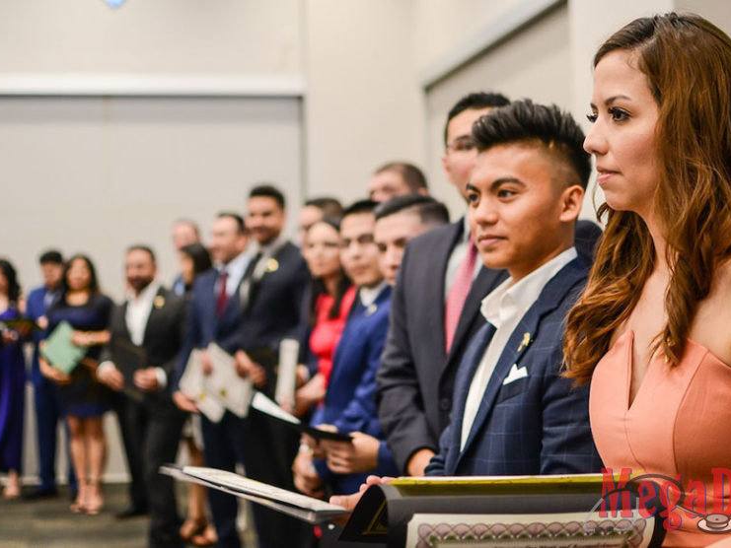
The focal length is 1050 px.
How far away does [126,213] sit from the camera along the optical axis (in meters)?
8.04

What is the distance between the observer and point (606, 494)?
123cm

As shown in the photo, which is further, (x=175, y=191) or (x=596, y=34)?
(x=175, y=191)

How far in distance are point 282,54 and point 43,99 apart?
1.84 m

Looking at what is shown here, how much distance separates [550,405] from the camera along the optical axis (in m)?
1.82

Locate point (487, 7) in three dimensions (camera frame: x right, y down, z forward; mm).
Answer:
(682, -1488, 5859)

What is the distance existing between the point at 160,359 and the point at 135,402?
1.27 feet

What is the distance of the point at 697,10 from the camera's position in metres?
1.85

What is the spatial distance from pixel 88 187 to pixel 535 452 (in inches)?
263

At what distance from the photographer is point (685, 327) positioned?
4.48ft

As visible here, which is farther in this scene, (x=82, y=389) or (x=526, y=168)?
(x=82, y=389)

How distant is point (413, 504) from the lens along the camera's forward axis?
118cm

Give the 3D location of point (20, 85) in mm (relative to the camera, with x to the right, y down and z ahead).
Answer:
(-2576, -1409, 7803)

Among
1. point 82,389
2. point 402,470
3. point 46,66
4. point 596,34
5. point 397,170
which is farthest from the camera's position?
point 46,66

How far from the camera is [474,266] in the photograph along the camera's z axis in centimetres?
255

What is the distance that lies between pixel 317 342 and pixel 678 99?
274cm

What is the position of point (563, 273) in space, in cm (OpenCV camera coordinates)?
(38, 0, 201)

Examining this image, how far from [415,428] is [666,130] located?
50.7 inches

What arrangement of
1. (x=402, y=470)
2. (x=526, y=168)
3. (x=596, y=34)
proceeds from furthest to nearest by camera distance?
1. (x=596, y=34)
2. (x=402, y=470)
3. (x=526, y=168)

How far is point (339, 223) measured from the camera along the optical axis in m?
4.26

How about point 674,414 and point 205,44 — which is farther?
point 205,44

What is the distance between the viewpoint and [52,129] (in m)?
7.95

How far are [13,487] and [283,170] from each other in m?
3.01
